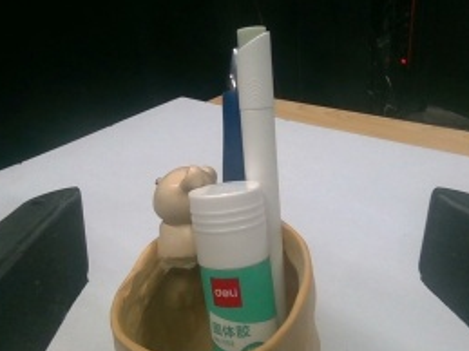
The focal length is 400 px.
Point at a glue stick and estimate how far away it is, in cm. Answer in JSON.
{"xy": [227, 203], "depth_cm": 13.0}
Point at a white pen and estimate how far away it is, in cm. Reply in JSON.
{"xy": [252, 56], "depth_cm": 13.8}
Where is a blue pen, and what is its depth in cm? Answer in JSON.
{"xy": [234, 174], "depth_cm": 15.5}
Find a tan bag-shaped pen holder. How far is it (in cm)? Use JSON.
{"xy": [160, 317], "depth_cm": 16.5}
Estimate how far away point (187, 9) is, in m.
1.273
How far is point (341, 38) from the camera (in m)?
1.342
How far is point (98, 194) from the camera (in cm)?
36.4
